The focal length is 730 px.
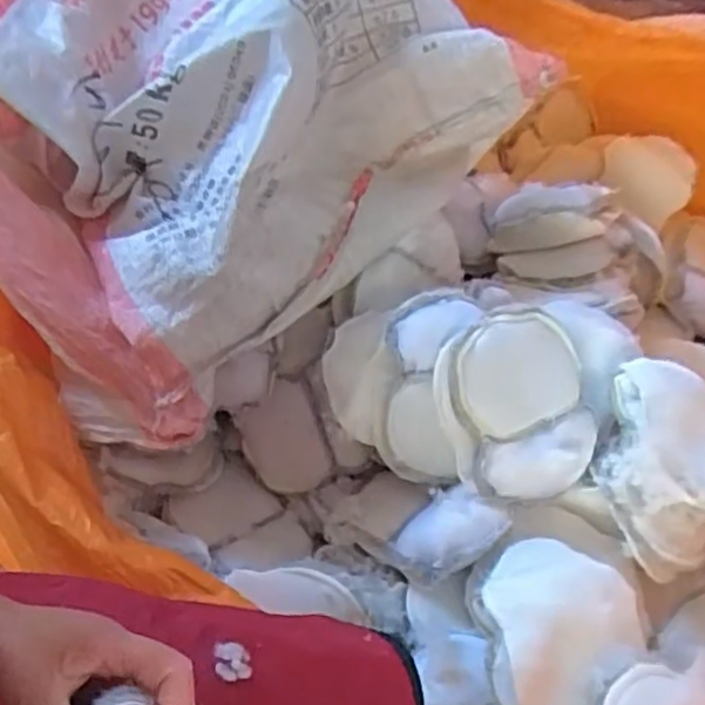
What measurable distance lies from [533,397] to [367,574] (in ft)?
0.777

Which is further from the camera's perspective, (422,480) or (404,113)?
(404,113)

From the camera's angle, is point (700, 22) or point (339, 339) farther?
point (700, 22)

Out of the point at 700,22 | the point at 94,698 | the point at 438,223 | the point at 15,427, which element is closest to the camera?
the point at 94,698

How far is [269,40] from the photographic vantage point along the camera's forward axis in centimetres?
68.3

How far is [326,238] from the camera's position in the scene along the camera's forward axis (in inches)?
28.31

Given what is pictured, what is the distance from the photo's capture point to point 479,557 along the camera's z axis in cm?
67.4

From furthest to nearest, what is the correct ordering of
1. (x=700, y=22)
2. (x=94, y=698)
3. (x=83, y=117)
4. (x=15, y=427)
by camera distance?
1. (x=700, y=22)
2. (x=83, y=117)
3. (x=15, y=427)
4. (x=94, y=698)

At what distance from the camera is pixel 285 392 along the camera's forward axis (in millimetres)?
814

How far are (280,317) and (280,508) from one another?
9.97 inches

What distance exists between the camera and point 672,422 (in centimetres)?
69.2

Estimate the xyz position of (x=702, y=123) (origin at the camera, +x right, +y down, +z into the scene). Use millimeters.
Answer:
(490, -309, 1176)

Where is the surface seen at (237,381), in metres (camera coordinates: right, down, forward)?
(-0.119, 0.034, 0.737)

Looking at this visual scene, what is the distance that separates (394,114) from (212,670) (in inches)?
23.64

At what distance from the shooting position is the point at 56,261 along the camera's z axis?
675 millimetres

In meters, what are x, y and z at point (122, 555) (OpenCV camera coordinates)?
(-0.207, 0.183, 0.616)

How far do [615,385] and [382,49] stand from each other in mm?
415

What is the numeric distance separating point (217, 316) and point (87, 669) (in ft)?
1.189

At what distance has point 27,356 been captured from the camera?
69.1cm

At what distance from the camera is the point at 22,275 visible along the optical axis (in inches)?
26.11

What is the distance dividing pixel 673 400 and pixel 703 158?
21.81 inches

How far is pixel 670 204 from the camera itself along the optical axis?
1.195 metres
